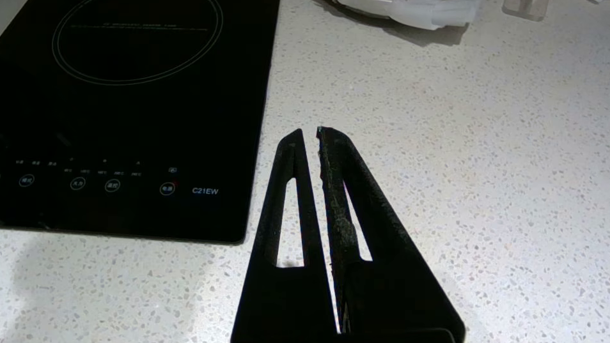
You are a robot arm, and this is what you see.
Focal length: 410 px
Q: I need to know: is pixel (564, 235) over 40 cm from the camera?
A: no
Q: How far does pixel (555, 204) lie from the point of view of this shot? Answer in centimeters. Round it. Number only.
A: 34
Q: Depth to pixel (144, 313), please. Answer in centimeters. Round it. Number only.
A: 28
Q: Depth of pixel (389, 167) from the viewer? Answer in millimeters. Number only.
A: 356
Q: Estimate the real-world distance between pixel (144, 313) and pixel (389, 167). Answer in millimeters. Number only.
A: 221
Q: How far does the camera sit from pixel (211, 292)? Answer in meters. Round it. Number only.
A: 0.29
